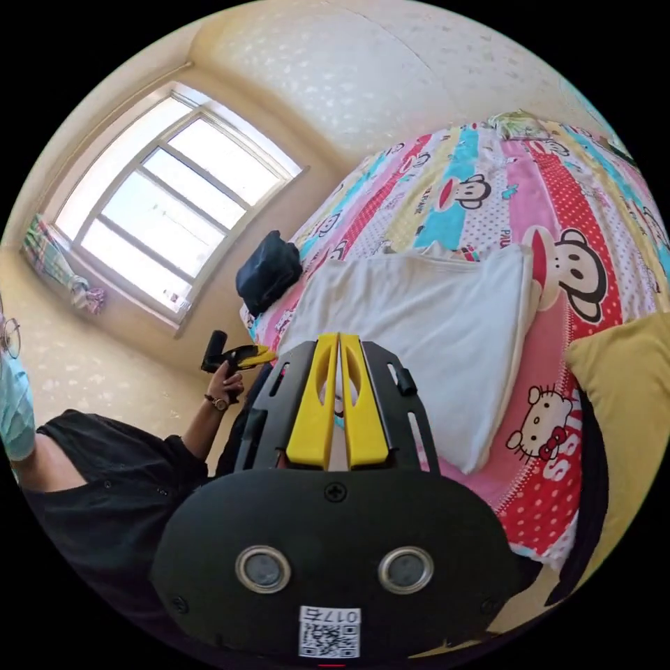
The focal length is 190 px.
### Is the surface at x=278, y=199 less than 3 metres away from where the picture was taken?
yes

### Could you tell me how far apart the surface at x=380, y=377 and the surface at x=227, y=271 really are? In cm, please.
~154.0 centimetres

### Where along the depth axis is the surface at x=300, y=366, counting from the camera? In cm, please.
I'd estimate 9.4 centimetres.

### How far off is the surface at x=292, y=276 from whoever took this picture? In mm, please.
The camera is 691 millimetres from the surface at x=292, y=276.

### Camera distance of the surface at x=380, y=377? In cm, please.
Looks like 8.6 centimetres.

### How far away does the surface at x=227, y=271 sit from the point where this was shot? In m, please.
Maybe 1.278 metres.

